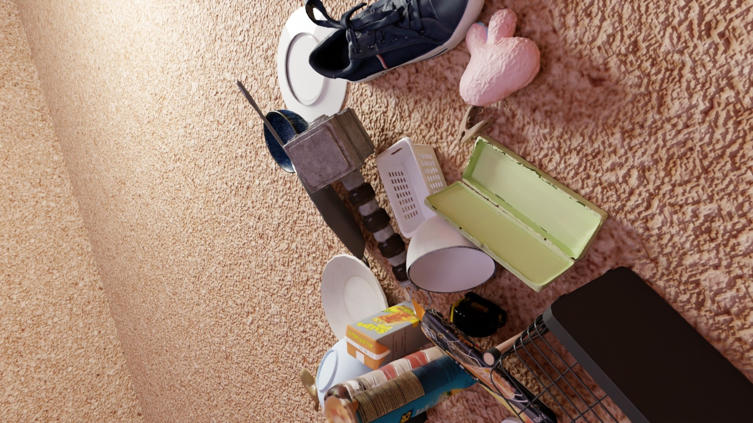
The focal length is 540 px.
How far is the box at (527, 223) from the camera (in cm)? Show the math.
Edge pixels: (464, 169), (580, 258)
Actual size ≈ 17.6 cm
Apparent size = √((580 − 464)² + (258 − 169)²) = 146 px
Depth = focal length × actual size ÷ apparent size = 540 × 17.6 ÷ 146 = 65.1 cm
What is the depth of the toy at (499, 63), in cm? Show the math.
Edge pixels: (499, 9), (499, 101)
Actual size ≈ 10.7 cm
Apparent size = 101 − 9 = 92 px
Depth = focal length × actual size ÷ apparent size = 540 × 10.7 ÷ 92 = 62.8 cm
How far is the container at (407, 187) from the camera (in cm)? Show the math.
Edge pixels: (400, 138), (429, 218)
Actual size ≈ 12.0 cm
Apparent size = √((429 − 400)² + (218 − 138)²) = 85 px
Depth = focal length × actual size ÷ apparent size = 540 × 12.0 ÷ 85 = 76.2 cm
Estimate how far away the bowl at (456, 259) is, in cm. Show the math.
Edge pixels: (417, 227), (486, 282)
Actual size ≈ 11.5 cm
Apparent size = √((486 − 417)² + (282 − 227)²) = 88 px
Depth = focal length × actual size ÷ apparent size = 540 × 11.5 ÷ 88 = 70.6 cm
